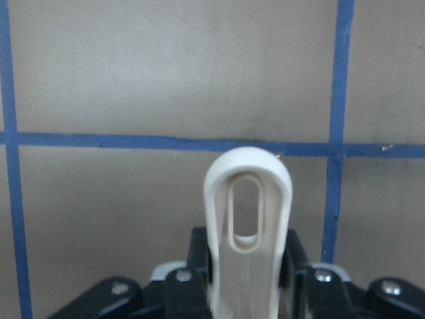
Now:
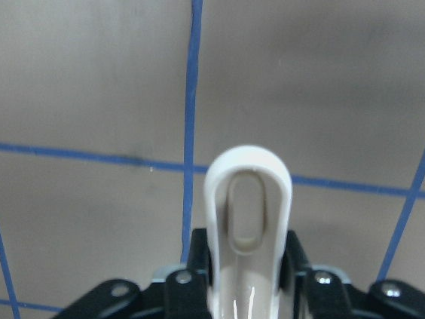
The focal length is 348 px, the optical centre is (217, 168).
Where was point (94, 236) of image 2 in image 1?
hidden
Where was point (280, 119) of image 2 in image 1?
out of view
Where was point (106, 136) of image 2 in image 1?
[211, 109]
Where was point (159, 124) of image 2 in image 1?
[290, 84]
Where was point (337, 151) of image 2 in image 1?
out of view
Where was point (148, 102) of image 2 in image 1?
[275, 52]
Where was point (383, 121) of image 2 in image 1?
out of view
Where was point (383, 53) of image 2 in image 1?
out of view
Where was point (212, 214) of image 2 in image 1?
moved
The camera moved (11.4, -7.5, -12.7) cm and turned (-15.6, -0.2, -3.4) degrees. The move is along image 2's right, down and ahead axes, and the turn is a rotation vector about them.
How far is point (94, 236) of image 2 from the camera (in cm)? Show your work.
In image 1: hidden, so can't triangulate
Estimated depth ≈ 40.9 cm
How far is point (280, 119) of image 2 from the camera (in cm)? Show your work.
In image 1: out of view, so can't triangulate
Estimated depth ≈ 33.1 cm
